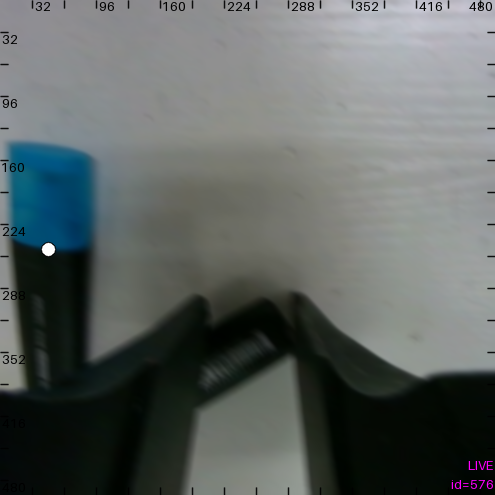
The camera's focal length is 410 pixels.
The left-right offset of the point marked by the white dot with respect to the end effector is 2.6 inches left.
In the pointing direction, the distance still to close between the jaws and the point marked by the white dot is 0.2 inches.
